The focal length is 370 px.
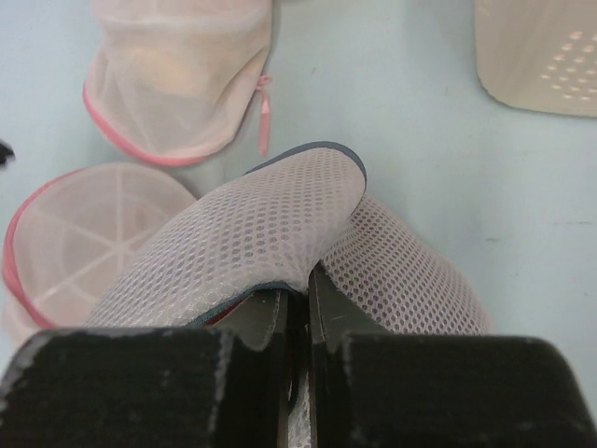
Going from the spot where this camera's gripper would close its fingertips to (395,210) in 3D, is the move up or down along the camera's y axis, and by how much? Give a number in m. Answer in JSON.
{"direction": "up", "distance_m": 0.030}

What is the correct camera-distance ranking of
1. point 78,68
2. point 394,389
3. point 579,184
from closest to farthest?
point 394,389, point 579,184, point 78,68

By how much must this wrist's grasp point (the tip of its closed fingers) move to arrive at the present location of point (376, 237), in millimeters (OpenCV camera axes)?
(36, -12, 21)

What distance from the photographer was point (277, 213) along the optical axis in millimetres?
131

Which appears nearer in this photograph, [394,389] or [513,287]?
[394,389]

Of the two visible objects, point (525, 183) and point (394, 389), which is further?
point (525, 183)

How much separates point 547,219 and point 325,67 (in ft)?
0.74

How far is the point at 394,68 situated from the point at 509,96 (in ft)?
0.32

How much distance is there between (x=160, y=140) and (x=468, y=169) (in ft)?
0.87

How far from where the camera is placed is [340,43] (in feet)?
1.10

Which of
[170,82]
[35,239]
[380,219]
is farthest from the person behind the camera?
[170,82]

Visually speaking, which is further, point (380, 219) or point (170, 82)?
point (170, 82)

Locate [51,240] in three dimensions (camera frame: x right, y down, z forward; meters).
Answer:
(-0.201, 0.011, 0.289)

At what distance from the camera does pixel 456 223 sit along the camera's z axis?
0.28 m

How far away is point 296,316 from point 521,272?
242mm

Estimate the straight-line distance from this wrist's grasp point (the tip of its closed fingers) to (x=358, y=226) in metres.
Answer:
0.04

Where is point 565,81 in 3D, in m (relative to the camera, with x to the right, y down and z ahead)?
(0.168, -0.093, 0.230)

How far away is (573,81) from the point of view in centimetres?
22.9

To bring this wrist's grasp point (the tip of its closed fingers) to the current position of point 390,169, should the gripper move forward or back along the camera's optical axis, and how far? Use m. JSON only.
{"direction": "forward", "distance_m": 0.155}

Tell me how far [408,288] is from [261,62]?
0.884ft

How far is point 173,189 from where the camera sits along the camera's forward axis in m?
0.33

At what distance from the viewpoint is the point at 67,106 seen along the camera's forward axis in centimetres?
41.0

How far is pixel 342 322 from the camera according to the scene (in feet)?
0.27

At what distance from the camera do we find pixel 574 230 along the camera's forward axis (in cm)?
26.3

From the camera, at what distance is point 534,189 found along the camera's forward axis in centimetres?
27.4

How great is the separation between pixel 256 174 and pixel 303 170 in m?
0.02

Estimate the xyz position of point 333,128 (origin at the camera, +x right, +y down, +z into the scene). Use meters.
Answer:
(0.027, -0.087, 0.323)
